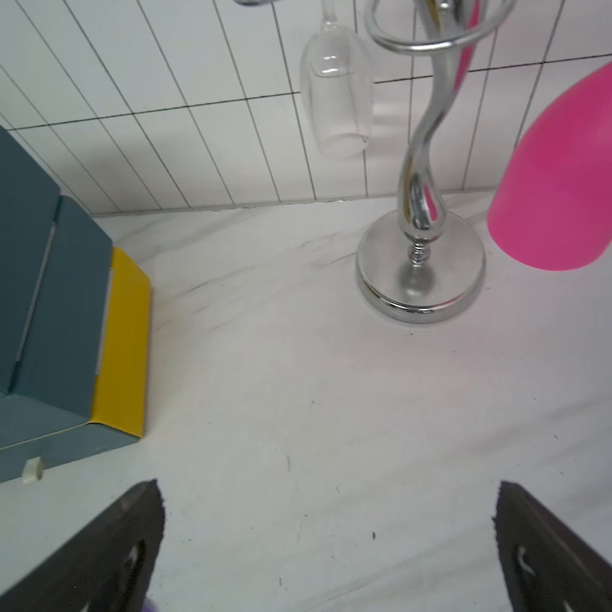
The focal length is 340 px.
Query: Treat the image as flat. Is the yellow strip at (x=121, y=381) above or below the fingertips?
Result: above
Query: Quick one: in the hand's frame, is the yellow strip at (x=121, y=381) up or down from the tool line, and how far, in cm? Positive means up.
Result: -13.7
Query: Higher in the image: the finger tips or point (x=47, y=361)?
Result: point (x=47, y=361)
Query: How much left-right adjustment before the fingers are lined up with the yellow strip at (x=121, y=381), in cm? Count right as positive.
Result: -21.8
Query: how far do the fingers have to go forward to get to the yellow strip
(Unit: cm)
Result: 22.4
